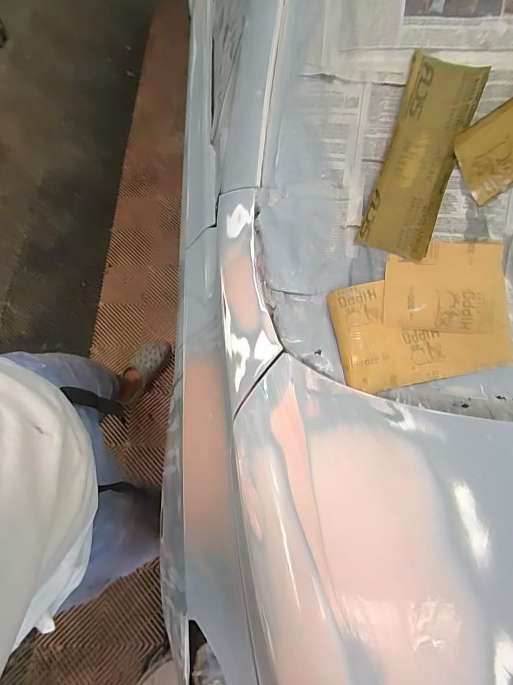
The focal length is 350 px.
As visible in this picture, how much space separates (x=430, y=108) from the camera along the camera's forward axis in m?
0.432

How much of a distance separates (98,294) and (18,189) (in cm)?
75.7

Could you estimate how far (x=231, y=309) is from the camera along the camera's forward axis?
0.470 m

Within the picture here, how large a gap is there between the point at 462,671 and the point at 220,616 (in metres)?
0.281

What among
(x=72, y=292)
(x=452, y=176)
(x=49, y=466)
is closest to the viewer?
(x=49, y=466)

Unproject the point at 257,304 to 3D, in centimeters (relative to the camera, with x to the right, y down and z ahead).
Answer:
(0.2, -5.0, 45.8)

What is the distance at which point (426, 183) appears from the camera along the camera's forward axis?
1.455ft

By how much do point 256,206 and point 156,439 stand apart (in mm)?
1101

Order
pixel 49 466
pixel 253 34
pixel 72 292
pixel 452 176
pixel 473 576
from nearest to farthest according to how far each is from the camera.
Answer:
pixel 49 466 → pixel 473 576 → pixel 452 176 → pixel 253 34 → pixel 72 292

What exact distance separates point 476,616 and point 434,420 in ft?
0.680

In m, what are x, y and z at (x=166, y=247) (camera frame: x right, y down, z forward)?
(-0.426, -0.449, 1.661)

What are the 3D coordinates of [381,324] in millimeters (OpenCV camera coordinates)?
(161, -24, 456)

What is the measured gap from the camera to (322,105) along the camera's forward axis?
45.0cm

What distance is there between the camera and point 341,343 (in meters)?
0.459

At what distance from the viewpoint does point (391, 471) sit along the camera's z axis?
417mm

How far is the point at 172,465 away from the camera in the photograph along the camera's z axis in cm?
59.8

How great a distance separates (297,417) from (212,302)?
224mm

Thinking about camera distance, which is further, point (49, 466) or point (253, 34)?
point (253, 34)

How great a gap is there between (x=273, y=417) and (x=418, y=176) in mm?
354

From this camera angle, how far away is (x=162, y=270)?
164.1 centimetres

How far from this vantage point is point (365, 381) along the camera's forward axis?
0.447m

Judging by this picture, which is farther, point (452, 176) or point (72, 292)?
point (72, 292)

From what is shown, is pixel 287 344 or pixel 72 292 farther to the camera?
pixel 72 292
